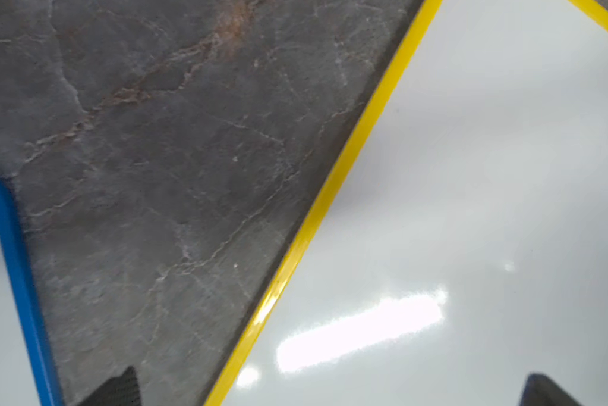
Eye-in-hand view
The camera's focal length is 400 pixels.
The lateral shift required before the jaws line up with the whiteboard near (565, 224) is 105 millimeters to the right.
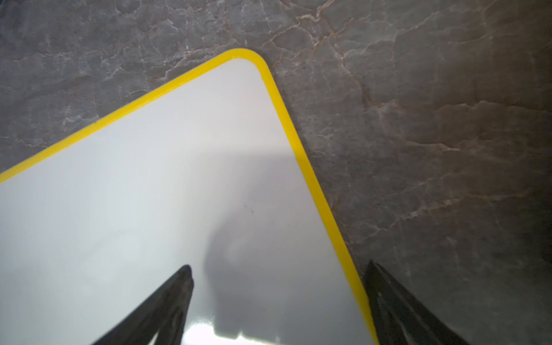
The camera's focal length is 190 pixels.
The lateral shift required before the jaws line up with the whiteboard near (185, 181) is 58 millimeters to the left.
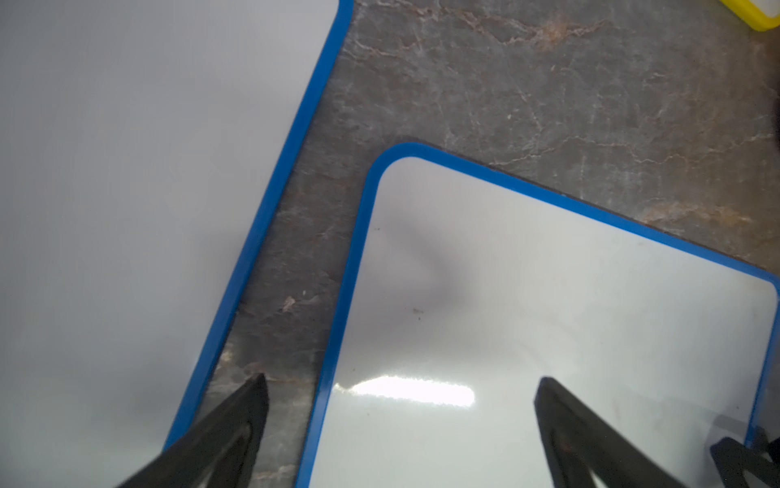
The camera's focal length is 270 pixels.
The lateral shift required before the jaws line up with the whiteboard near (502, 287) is 54 millimeters to the right.
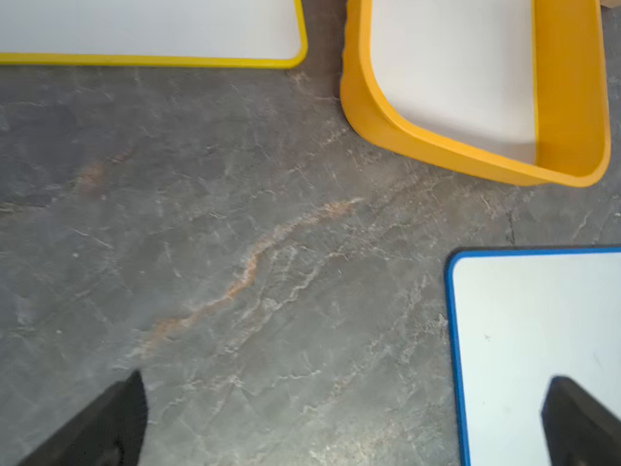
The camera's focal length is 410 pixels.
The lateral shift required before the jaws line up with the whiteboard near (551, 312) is 202 millimeters to the right.
